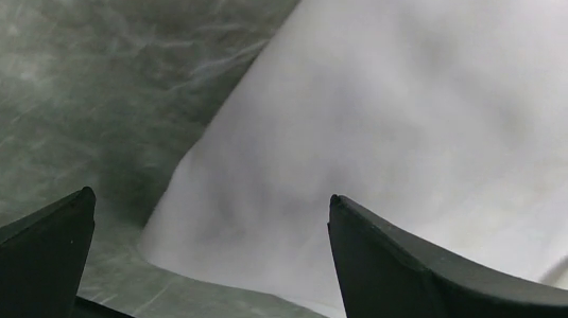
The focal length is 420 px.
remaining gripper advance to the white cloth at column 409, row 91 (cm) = 3.2
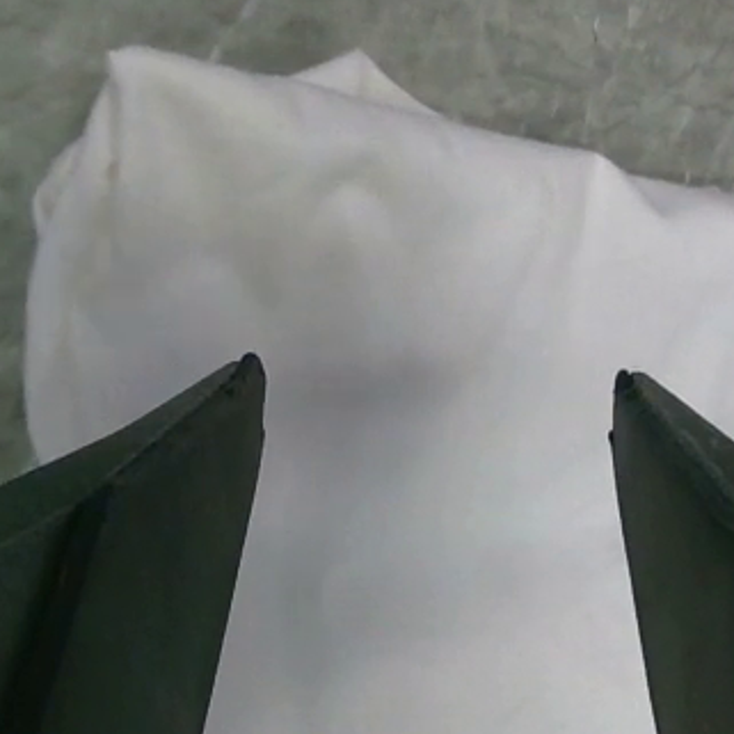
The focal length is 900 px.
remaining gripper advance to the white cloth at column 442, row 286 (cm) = 6.7
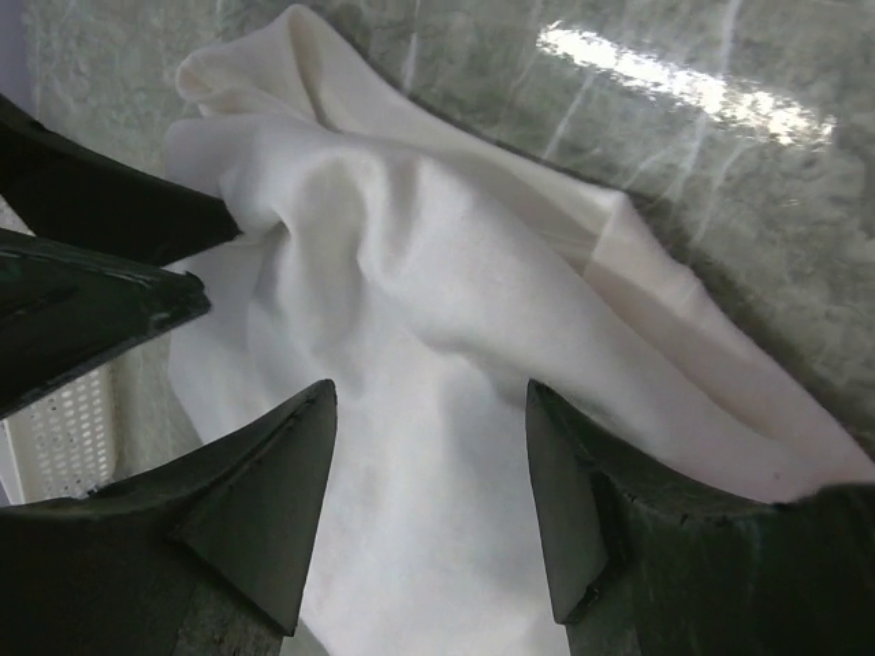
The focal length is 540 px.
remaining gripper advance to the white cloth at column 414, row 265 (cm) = 2.7
